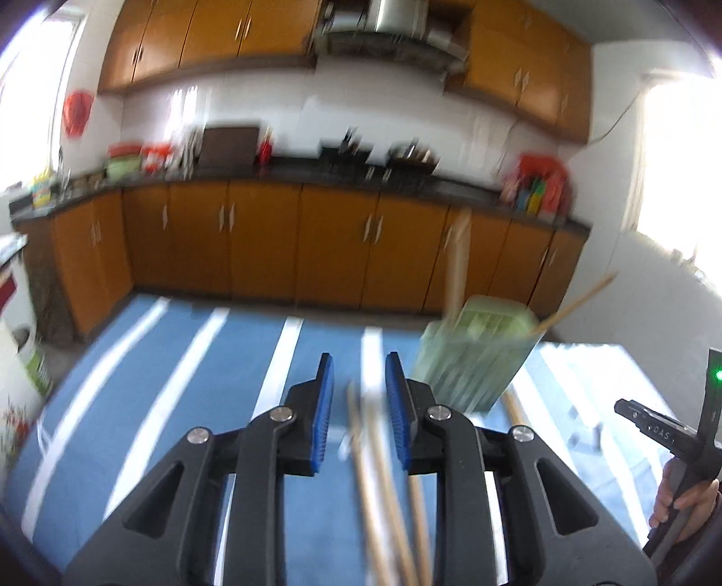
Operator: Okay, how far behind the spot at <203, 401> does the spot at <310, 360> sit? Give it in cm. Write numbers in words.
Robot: Ten centimetres
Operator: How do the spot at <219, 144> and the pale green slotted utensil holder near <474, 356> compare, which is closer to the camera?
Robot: The pale green slotted utensil holder near <474, 356>
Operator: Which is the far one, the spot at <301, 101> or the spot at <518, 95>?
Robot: The spot at <301, 101>
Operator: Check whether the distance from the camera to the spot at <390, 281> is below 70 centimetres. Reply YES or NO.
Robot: NO
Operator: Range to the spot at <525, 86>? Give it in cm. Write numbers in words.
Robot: One hundred thirteen centimetres
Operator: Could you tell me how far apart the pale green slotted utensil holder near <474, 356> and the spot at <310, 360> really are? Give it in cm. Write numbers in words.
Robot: Twenty-three centimetres
